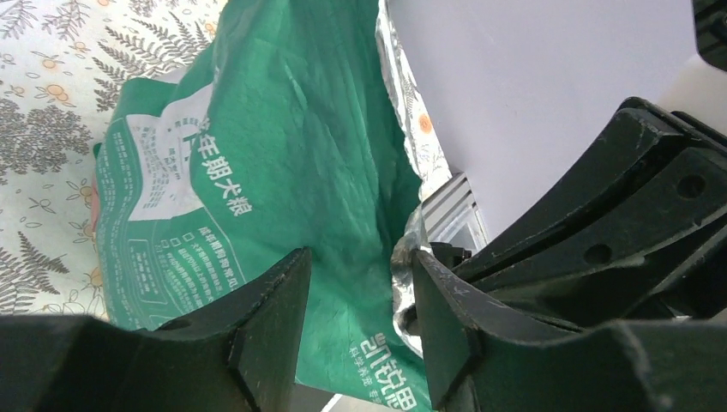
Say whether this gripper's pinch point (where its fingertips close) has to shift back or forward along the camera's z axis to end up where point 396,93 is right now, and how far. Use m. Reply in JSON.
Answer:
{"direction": "back", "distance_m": 0.018}

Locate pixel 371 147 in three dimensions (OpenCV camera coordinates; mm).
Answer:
(2, -24, 141)

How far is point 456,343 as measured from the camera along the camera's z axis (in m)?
0.080

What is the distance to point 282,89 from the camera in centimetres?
13.9

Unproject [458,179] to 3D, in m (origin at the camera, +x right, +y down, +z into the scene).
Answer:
(0.196, -0.064, 0.780)

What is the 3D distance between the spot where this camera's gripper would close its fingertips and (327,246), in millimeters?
16

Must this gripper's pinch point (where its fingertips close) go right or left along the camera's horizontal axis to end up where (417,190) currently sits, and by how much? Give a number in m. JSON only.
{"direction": "right", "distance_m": 0.022}

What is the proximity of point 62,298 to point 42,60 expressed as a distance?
216 millimetres

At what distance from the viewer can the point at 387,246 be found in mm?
154

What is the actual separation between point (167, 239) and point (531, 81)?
649mm

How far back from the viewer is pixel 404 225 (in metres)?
0.149

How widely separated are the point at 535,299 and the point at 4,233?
400 mm

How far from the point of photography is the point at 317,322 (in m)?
0.162

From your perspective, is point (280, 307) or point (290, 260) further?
point (290, 260)

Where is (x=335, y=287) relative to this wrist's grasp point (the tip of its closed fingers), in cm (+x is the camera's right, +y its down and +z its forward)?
(-1.1, 1.6, 1.4)

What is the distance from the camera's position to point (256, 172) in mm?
150

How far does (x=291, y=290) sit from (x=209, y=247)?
6.8 cm

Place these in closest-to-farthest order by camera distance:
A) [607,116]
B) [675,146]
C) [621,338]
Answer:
[621,338] → [675,146] → [607,116]

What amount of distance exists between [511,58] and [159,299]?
0.658 metres

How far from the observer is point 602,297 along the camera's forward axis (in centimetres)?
14.6

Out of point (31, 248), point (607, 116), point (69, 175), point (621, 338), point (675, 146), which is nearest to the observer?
point (621, 338)

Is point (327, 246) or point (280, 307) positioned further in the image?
point (327, 246)

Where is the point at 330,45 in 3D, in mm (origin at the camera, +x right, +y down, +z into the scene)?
(-13, -59, 133)

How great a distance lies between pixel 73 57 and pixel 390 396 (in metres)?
0.414

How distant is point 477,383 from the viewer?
0.065 m

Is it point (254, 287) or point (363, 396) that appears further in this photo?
point (363, 396)

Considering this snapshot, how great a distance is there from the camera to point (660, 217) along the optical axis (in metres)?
0.117
